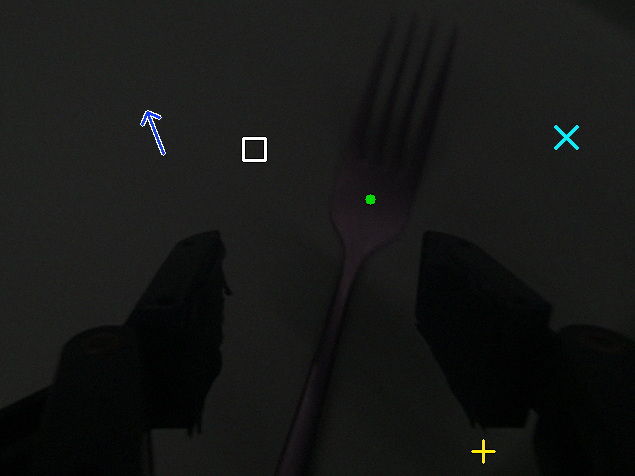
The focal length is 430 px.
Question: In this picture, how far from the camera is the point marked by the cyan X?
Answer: 0.133 m

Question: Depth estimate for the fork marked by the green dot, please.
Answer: 0.135 m

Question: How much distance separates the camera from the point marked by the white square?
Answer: 0.139 m

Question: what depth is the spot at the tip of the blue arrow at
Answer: 0.143 m

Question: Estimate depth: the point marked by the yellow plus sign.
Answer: 0.127 m

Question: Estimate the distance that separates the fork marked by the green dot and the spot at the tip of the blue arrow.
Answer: 0.081 m

